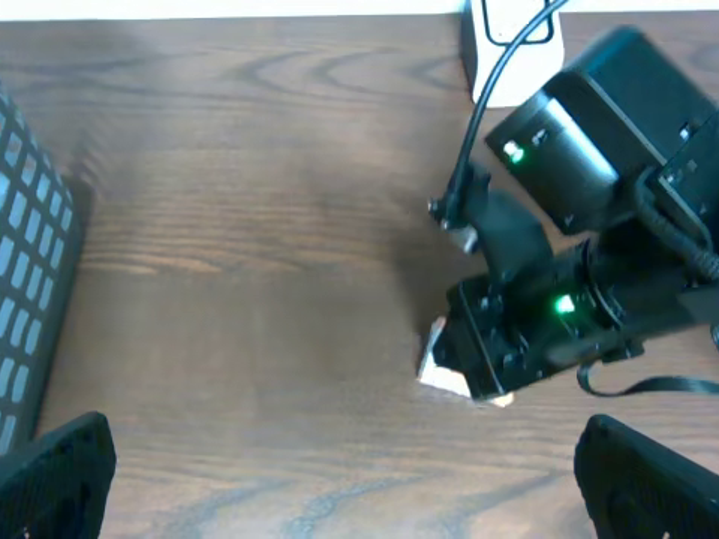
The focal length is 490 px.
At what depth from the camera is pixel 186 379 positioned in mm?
405

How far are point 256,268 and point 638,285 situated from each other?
32.3 centimetres

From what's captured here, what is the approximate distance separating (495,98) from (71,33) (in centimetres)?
50.8

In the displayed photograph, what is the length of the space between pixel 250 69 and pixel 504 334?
0.440 m

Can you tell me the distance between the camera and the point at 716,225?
17.3cm

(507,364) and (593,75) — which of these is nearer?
(593,75)

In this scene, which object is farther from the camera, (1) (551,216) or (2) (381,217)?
(2) (381,217)

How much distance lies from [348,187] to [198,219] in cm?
15.1

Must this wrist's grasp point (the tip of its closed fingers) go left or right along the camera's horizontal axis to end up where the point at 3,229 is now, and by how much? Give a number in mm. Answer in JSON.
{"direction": "left", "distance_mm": 234}

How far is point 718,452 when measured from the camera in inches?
15.74

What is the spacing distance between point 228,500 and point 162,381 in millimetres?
112

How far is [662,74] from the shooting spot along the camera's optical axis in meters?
0.176

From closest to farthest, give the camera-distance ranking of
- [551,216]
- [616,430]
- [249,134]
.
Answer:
[616,430] → [551,216] → [249,134]

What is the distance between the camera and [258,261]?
454 millimetres

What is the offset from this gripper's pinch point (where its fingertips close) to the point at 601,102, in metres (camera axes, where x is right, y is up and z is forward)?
(0.088, 0.092, 0.076)

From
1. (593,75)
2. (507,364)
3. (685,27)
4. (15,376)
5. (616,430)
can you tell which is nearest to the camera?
(616,430)

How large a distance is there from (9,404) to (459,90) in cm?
51.6

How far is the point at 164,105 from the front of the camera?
1.737 feet

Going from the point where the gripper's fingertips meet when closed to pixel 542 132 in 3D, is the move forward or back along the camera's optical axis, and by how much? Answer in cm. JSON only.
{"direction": "forward", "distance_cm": 9.5}

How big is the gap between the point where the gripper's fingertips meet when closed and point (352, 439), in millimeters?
314

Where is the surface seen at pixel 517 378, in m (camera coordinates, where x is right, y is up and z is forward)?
(0.086, -0.059, 0.268)

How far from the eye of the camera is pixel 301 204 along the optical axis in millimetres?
481

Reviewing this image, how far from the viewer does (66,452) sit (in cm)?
8.3

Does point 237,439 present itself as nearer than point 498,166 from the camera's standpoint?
Yes

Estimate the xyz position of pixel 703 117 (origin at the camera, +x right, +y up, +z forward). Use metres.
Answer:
(0.122, 0.054, 0.176)

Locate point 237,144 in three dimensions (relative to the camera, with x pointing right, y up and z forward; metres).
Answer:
(-0.130, 0.132, 0.510)

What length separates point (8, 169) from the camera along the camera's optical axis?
1.047 feet
